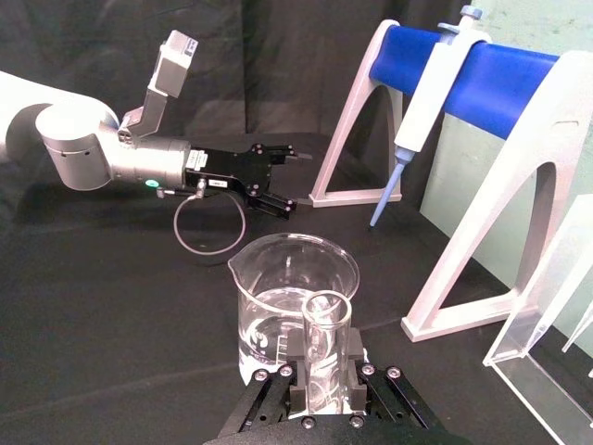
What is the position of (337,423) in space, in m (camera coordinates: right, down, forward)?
(0.012, 0.055, 0.099)

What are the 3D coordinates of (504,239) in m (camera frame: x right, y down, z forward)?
(0.467, 0.037, 0.812)

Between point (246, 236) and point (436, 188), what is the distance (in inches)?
25.66

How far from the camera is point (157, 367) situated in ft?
1.071

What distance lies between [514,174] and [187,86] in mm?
673

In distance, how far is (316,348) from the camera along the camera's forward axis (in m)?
0.136

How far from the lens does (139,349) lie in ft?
1.116

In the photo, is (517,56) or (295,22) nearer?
(517,56)

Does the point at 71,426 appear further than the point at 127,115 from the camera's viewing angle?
No

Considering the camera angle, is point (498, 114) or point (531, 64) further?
point (498, 114)

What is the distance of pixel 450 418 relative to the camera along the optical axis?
12.18 inches

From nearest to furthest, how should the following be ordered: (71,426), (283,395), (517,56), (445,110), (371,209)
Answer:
(283,395), (71,426), (517,56), (445,110), (371,209)

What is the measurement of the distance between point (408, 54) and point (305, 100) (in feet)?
1.488

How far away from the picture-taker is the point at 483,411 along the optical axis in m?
0.317

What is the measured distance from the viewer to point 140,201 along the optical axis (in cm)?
56.0

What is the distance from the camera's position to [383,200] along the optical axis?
0.418 m

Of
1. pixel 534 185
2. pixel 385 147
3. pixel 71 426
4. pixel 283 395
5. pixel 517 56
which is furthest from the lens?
pixel 385 147

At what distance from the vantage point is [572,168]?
0.307 metres

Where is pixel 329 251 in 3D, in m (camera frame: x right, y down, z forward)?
(0.028, 0.024, 0.303)

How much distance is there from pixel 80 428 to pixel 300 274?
20.7 cm

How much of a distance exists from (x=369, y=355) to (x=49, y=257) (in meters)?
0.388

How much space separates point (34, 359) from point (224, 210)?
299 millimetres

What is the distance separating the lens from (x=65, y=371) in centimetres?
31.5
